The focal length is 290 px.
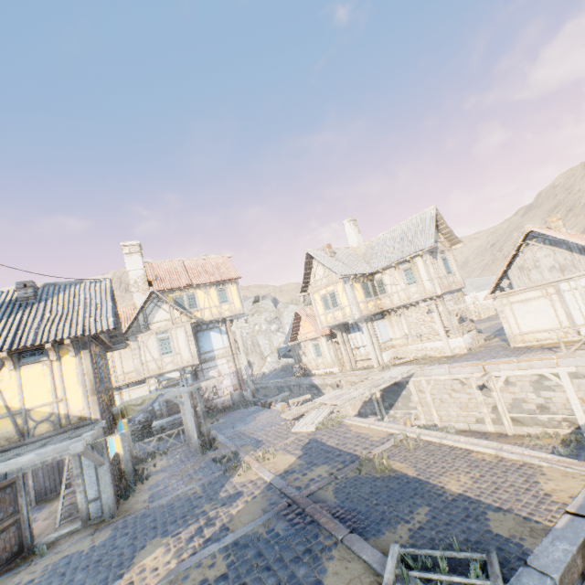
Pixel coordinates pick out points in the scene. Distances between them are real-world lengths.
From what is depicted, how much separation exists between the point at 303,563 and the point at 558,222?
64.8 feet

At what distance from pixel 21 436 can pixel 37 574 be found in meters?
3.66

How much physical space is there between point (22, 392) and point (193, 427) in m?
6.60

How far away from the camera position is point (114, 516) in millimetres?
9203

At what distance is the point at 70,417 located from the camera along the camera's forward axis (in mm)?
9594

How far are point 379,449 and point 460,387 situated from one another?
942 centimetres

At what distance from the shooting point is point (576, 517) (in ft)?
15.0

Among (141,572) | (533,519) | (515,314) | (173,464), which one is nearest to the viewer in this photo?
(533,519)

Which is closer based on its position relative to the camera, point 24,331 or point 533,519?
point 533,519

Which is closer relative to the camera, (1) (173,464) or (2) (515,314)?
(1) (173,464)

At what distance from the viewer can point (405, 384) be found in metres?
18.1

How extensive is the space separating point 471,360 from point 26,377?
19.7 metres

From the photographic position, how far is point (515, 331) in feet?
53.9

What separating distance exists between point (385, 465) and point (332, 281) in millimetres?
15289

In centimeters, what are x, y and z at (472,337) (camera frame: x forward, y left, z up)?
(1952, -1198, -302)

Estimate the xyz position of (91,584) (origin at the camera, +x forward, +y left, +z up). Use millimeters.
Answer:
(6277, 4306, -6268)

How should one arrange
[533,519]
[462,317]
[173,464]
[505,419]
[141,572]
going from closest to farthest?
[533,519], [141,572], [173,464], [505,419], [462,317]

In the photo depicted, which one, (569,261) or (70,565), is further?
(569,261)

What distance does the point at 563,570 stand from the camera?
154 inches

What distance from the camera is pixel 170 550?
668 centimetres

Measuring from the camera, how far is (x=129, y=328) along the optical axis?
2050cm

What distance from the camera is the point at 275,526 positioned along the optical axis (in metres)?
6.50

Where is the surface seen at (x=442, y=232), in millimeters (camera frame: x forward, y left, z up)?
(21547, -11076, 4410)
